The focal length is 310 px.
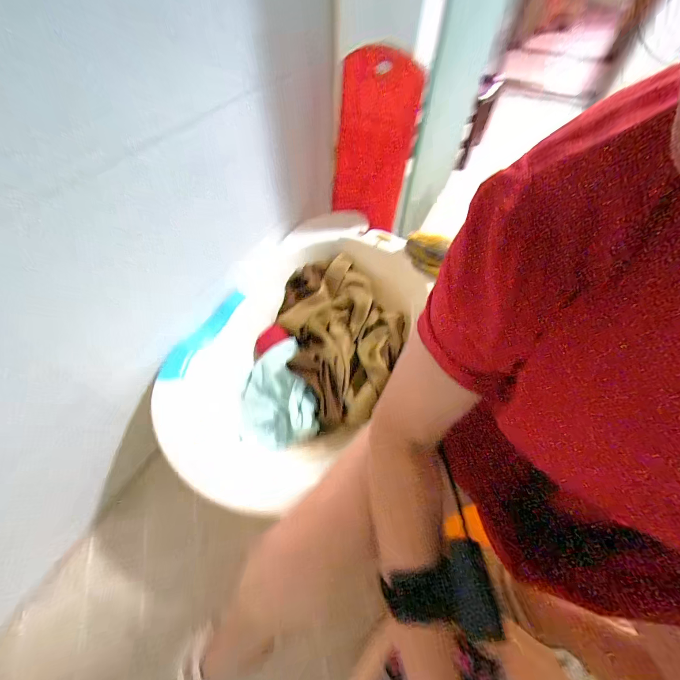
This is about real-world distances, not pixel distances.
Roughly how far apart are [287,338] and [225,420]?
275mm

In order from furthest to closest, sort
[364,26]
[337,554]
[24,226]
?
[337,554], [364,26], [24,226]

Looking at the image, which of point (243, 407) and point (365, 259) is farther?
point (365, 259)

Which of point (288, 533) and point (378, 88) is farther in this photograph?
point (378, 88)

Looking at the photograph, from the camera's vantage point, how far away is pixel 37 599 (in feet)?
1.905

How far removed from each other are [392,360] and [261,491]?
1.429 feet

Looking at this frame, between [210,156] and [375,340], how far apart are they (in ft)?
1.786

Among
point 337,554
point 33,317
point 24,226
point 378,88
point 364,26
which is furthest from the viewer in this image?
point 378,88

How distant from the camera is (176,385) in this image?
0.656 metres

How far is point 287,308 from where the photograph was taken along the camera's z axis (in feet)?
3.008

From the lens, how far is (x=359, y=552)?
2.224 ft

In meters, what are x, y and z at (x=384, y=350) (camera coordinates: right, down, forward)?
(0.117, 0.029, 0.820)

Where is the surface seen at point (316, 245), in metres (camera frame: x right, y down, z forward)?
(-0.070, -0.281, 0.921)

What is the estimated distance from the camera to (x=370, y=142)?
93.7 cm

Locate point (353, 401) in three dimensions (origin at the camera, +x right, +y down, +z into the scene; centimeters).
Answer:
(3.2, 15.2, 76.6)

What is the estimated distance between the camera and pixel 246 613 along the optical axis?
579 millimetres

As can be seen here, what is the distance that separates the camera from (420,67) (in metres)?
0.809

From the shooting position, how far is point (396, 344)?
820 millimetres

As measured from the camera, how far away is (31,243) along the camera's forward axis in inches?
16.18

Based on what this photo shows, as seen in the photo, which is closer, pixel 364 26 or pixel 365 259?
pixel 364 26

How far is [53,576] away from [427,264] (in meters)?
1.040

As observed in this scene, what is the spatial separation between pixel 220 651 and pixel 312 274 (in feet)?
2.759

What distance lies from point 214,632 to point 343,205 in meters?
1.129
